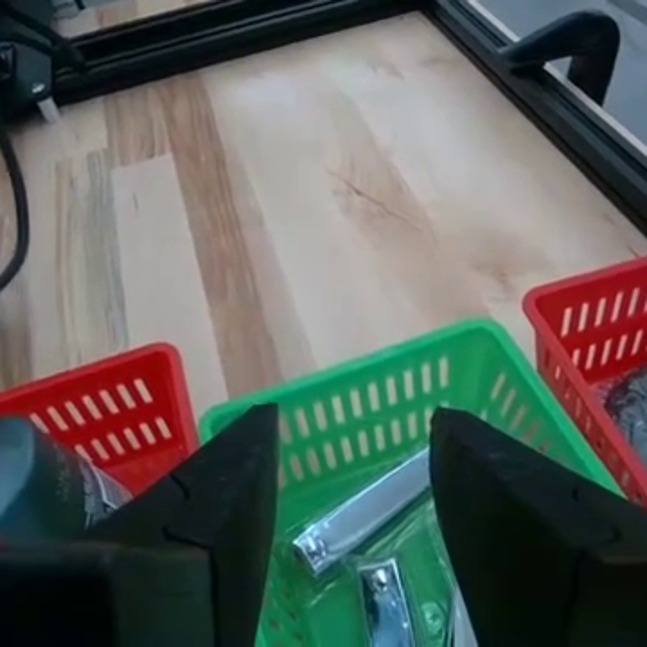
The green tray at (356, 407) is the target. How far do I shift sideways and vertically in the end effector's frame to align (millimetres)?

right by 11 mm / down by 48 mm

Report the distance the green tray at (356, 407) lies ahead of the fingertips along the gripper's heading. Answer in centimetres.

about 9.5 cm

